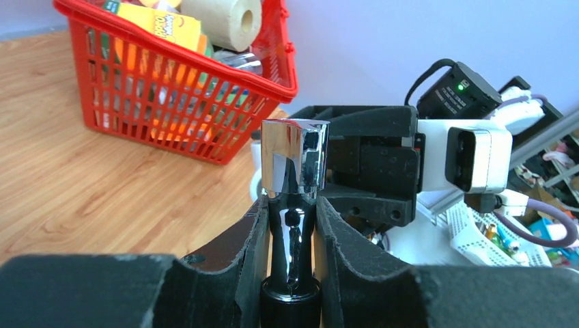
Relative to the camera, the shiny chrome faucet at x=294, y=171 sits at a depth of 11.7 centimetres.
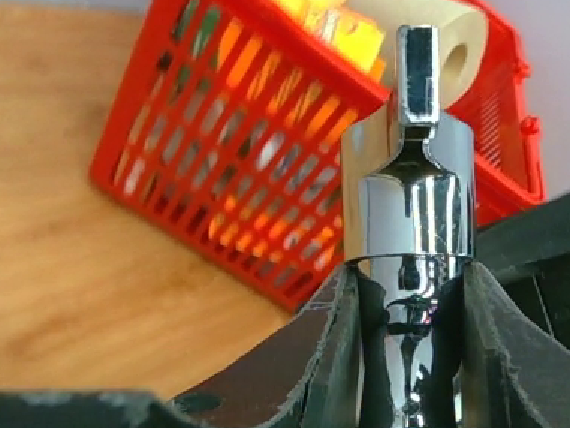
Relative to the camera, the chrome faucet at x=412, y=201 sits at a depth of 12.1 centimetres.
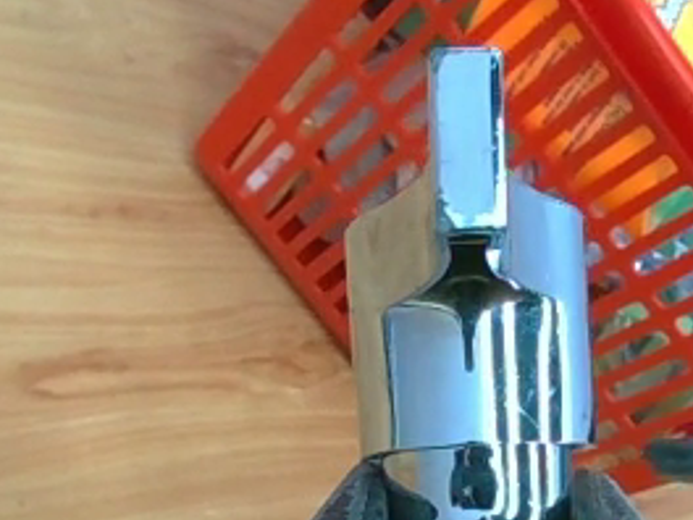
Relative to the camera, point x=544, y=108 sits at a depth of 46.2 centimetres.
